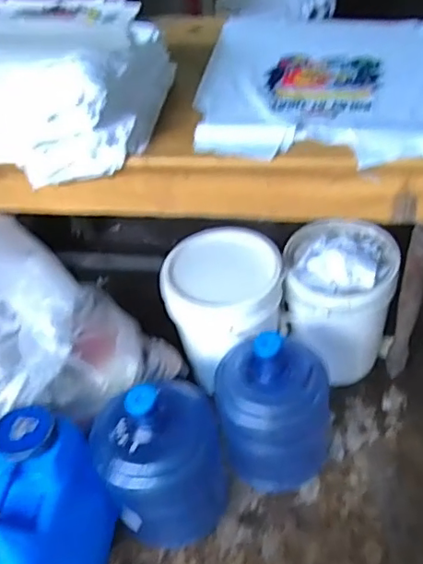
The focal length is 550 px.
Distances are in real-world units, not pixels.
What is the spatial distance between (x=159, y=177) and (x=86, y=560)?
0.82 m

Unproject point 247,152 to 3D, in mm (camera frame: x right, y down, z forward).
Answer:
(74, -247, 1080)

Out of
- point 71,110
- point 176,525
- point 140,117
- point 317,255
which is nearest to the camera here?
point 71,110

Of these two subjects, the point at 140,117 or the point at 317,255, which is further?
the point at 317,255

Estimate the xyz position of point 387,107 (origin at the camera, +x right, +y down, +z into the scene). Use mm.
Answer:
(380, -373, 1167)

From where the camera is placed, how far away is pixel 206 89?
1264 mm

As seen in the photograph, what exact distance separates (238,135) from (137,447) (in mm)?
643

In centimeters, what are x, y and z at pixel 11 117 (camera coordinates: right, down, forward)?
(-35.3, -29.3, 108.0)

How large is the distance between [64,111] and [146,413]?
1.834 ft

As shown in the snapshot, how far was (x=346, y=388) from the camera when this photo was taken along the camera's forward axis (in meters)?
1.54

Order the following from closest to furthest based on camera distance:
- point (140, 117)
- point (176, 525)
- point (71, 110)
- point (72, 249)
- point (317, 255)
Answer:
point (71, 110)
point (140, 117)
point (176, 525)
point (317, 255)
point (72, 249)

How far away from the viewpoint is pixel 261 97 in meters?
1.23

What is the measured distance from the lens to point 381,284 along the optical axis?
1.36 metres

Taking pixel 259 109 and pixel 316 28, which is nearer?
pixel 259 109

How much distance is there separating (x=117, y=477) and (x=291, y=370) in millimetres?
409

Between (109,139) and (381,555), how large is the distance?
1081 millimetres

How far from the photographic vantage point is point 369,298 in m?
1.35

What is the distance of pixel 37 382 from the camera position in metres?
1.18

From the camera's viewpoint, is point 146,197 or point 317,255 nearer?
point 146,197

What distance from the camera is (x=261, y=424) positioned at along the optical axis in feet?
3.74

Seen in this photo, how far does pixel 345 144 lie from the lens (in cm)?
106.0

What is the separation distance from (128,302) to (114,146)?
1.18 meters

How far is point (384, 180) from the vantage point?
103.3cm
